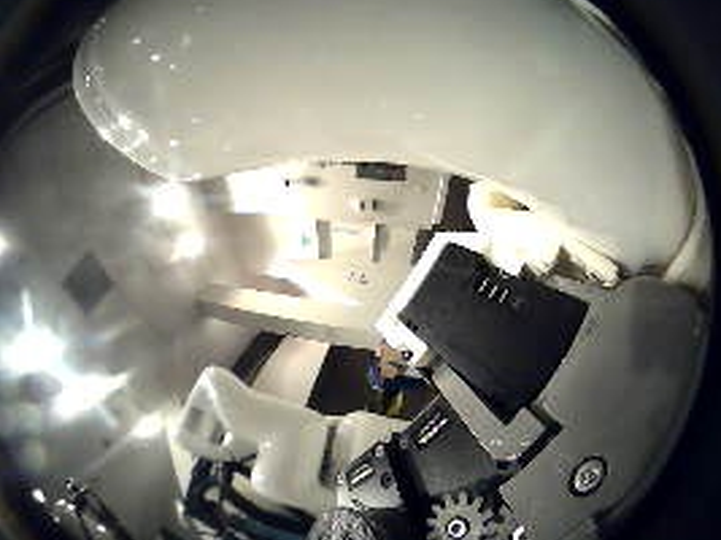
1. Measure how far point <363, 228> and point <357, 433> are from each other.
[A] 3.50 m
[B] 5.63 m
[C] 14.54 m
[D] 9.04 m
A
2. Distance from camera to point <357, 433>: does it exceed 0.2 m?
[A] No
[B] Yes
B
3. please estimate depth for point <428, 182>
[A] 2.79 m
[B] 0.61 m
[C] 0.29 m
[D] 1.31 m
A
